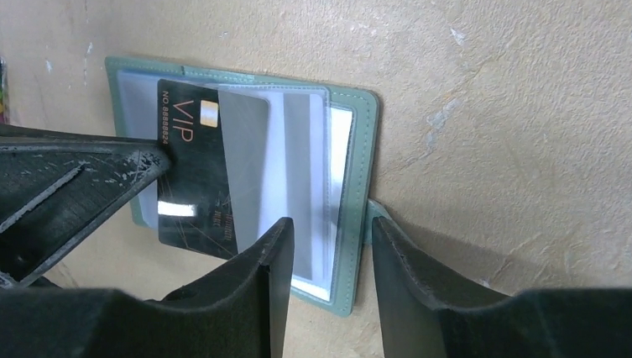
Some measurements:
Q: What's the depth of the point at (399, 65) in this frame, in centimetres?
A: Somewhere near 12.7 centimetres.
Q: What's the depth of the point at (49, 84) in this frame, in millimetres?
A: I'd estimate 258 millimetres.
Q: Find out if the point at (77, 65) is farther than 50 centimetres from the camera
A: No
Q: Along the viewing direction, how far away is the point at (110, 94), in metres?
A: Looks like 0.225 metres.
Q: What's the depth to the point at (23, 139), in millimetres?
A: Roughly 158 millimetres.
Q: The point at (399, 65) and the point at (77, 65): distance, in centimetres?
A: Around 20.8 centimetres.
